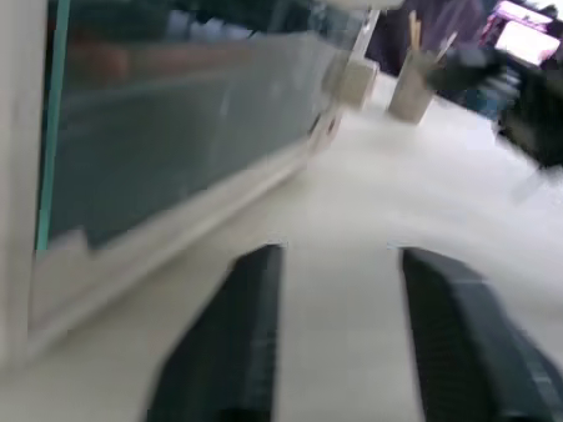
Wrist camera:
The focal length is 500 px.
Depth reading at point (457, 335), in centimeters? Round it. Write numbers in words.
Seven centimetres
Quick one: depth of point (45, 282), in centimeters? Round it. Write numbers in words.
Sixteen centimetres
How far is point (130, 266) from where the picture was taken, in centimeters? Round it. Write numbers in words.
Twenty-one centimetres
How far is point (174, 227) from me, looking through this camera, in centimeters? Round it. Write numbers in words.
Twenty-three centimetres
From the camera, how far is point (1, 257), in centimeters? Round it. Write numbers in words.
Fourteen centimetres
